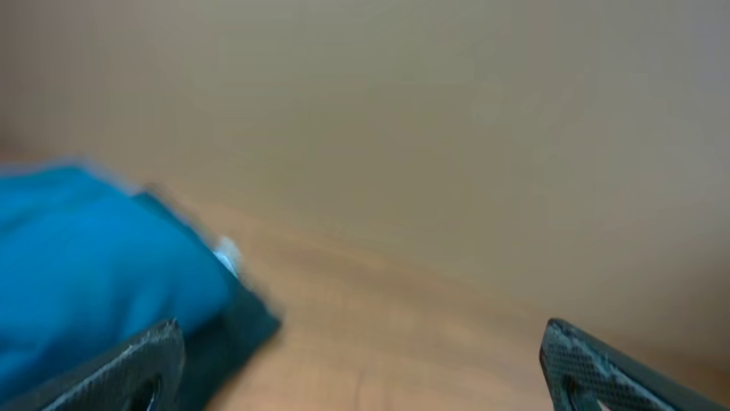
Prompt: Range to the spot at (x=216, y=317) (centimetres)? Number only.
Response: 33.3

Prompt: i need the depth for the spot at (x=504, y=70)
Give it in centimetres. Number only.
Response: 53.9

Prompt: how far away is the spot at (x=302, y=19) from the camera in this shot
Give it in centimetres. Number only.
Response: 51.9

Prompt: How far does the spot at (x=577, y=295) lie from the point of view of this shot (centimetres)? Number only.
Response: 70.5

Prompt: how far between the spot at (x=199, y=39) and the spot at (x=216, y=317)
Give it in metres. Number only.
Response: 0.411

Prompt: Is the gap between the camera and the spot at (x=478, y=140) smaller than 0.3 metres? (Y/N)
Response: N

